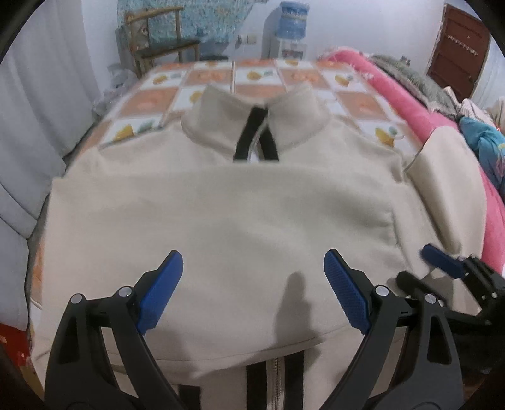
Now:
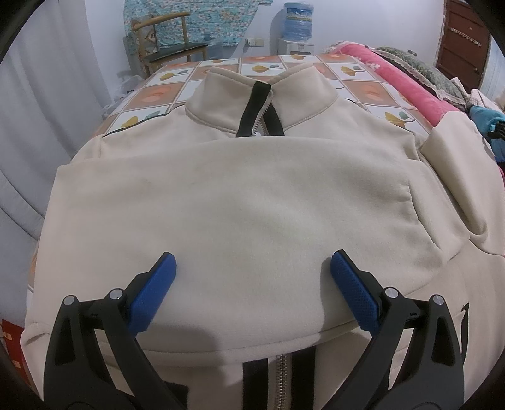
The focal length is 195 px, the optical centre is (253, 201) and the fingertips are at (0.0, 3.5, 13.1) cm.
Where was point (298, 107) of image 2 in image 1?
[293, 129]
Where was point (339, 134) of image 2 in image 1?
[330, 157]
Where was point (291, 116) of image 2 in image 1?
[286, 138]
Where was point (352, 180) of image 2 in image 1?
[341, 207]
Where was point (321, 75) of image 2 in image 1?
[316, 94]
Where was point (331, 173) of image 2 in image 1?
[322, 200]
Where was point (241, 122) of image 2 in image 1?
[238, 144]
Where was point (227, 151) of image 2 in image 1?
[226, 176]
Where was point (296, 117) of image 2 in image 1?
[291, 139]
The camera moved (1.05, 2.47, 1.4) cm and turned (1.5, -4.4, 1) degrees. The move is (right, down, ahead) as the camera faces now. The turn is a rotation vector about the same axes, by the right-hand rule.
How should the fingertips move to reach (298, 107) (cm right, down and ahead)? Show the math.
Same point in image 1: (293, 129)
Lens distortion: too large to triangulate
Depth ~ 17.9 cm
Right of the camera ~ 4.5 cm
Down from the camera ~ -9.7 cm
From the fingertips = (right, down, depth) - fingertips = (4.5, -9.7, 17.9) - (0.0, 3.5, 13.1) = (4.5, -13.2, 4.8) cm
Between the fingers? no
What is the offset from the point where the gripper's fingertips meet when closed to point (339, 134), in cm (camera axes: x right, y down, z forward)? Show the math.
Same point in image 1: (330, 157)
Lens distortion: too large to triangulate
Depth ~ 17.6 cm
Right of the camera ~ 8.7 cm
Down from the camera ~ -6.9 cm
From the fingertips = (right, down, depth) - fingertips = (8.7, -6.9, 17.6) - (0.0, 3.5, 13.1) = (8.7, -10.4, 4.5) cm
Between the fingers? no
